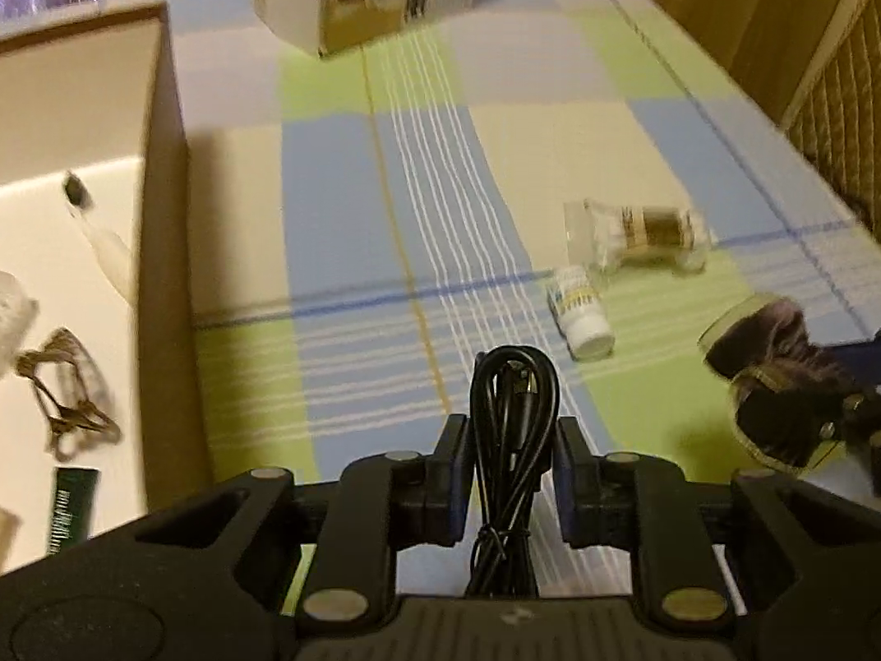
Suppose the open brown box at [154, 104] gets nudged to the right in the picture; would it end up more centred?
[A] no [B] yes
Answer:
B
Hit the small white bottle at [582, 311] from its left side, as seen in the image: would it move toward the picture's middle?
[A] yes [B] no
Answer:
B
